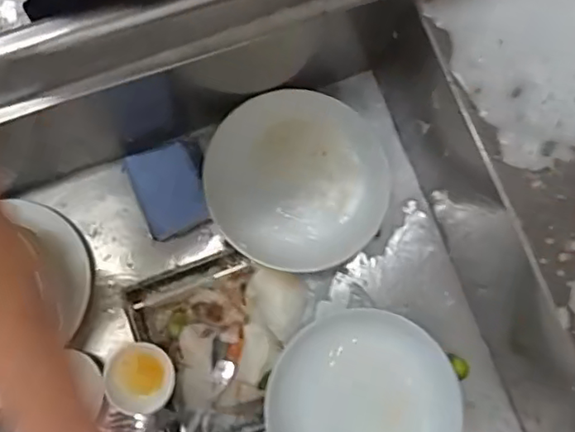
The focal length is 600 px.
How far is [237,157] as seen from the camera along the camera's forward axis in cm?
66.5

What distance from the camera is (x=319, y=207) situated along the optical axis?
67.8cm

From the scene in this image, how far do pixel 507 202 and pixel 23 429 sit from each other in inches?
15.98

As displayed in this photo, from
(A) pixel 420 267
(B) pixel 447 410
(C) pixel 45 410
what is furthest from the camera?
(A) pixel 420 267

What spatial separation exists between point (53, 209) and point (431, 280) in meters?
0.449

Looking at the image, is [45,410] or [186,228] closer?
[45,410]

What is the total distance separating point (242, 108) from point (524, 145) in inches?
12.02

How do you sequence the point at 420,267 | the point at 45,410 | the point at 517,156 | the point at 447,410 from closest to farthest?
the point at 45,410 < the point at 517,156 < the point at 447,410 < the point at 420,267

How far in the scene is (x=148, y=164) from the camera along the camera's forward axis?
2.282ft

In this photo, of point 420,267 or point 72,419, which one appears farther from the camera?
point 420,267

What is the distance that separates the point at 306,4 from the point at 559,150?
264 millimetres

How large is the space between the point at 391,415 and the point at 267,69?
16.01 inches

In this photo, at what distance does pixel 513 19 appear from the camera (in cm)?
55.0

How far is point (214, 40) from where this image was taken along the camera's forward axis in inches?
20.48

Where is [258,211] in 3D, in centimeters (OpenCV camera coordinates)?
(-3.1, -0.8, 65.7)

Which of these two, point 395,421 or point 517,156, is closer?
point 517,156

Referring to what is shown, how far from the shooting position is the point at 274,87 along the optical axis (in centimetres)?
68.1

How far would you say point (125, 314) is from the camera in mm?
688

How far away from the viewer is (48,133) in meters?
0.705

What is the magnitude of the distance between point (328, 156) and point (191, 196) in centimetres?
16.8

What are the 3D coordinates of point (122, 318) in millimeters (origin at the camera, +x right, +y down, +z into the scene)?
(-185, 112, 685)

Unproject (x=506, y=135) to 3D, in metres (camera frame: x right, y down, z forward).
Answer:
(0.198, -0.075, 0.530)

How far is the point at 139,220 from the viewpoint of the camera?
715 mm
